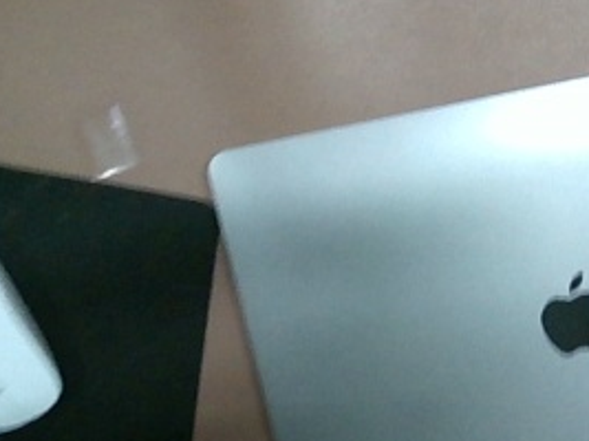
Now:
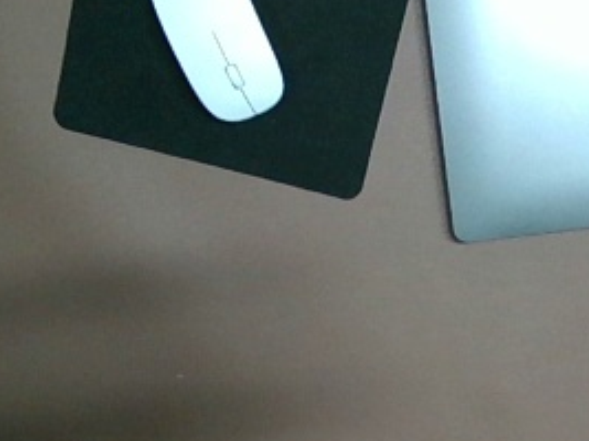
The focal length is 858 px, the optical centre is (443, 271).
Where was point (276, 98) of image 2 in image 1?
[52, 400]
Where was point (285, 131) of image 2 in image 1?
[75, 433]
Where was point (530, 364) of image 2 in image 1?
out of view
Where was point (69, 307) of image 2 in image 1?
out of view
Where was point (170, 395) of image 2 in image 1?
out of view
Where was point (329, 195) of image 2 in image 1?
out of view
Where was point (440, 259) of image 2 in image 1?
out of view
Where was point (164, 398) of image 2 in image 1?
out of view
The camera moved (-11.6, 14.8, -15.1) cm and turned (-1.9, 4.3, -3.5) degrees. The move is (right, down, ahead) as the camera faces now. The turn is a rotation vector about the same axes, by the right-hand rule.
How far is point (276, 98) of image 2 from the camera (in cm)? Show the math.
Match in image 1: (52, 400)
Lens distortion: small
Without the rotation = (52, 400) rotated by (1.9, -4.3, 3.5) degrees = (-33, 349)
Parallax in x = -33 - 276 = -309 px
Pixels from centre = -33 - 443 = -476 px
Depth = (focal length * move right - pixels from centre * move ahead) / parallax = (858 * (-11.6) - (-476) * (-15.1)) / (-309) = (-9952.8 - 7187.6) / (-309) = -17140.4 / (-309) = 55.5 cm
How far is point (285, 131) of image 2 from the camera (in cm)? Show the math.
Match in image 1: (75, 433)
Lens distortion: small
Without the rotation = (75, 433) rotated by (1.9, -4.3, 3.5) degrees = (-10, 384)
Parallax in x = -10 - 285 = -295 px
Pixels from centre = -10 - 443 = -453 px
Depth = (focal length * move right - pixels from centre * move ahead) / parallax = (858 * (-11.6) - (-453) * (-15.1)) / (-295) = (-9952.8 - 6840.3) / (-295) = -16793.1 / (-295) = 56.9 cm
